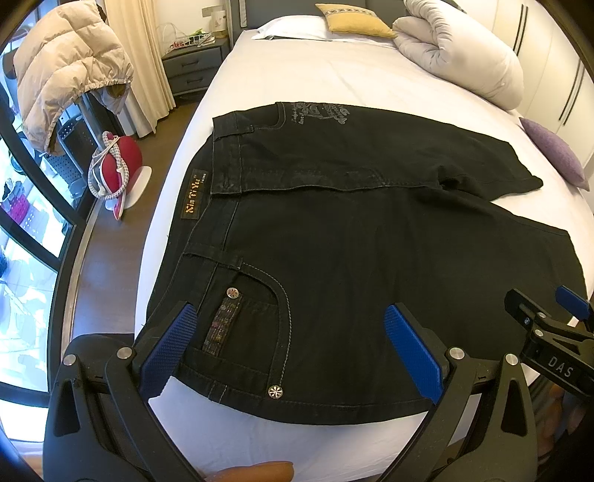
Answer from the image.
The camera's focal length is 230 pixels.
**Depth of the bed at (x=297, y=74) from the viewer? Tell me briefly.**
About 18.9 in from the camera.

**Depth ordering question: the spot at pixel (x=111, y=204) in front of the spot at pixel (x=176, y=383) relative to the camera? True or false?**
false

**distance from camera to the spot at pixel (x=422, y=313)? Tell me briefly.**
Around 6.5 in.

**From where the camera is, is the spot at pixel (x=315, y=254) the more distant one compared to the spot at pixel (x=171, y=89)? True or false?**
false

